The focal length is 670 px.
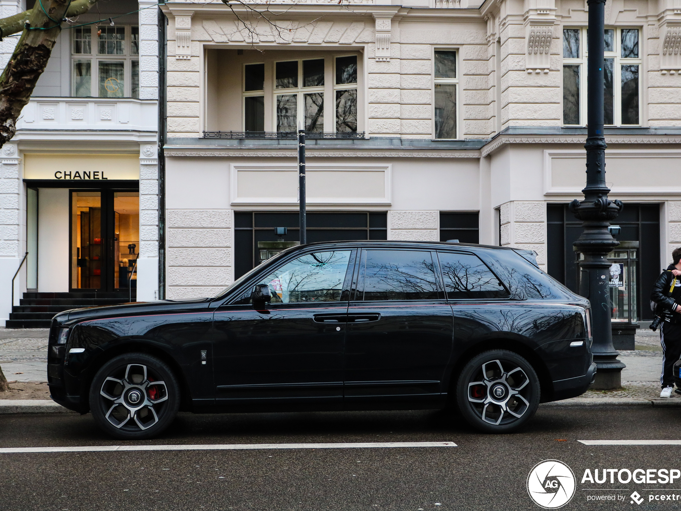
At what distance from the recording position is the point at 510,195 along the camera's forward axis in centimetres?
1588

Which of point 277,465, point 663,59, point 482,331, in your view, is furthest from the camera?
point 663,59

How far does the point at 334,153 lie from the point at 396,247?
444 inches

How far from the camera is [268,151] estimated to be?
17165 millimetres

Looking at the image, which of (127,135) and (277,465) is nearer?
(277,465)

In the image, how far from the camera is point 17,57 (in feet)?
24.9

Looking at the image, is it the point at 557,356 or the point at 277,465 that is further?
the point at 557,356

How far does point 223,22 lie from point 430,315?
1341cm

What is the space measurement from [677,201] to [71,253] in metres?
15.7

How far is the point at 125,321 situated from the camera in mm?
5783

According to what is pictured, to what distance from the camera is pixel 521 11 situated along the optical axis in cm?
1599

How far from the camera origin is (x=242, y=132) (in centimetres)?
1788

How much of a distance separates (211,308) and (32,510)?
7.55 feet

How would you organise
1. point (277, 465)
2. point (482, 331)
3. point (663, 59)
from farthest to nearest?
point (663, 59) → point (482, 331) → point (277, 465)

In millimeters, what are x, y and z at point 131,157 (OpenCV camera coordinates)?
(-5557, -2594, 17751)

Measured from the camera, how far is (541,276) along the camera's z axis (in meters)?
6.37

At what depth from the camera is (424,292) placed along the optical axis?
6.10 meters

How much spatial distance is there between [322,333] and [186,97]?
1282cm

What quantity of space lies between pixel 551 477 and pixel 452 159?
13.7m

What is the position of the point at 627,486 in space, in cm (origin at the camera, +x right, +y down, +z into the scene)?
(189, 152, 449)

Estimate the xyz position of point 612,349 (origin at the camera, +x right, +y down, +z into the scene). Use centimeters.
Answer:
(334, 116, 835)

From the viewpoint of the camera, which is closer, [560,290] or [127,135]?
[560,290]

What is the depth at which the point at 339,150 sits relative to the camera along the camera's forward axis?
1719 centimetres
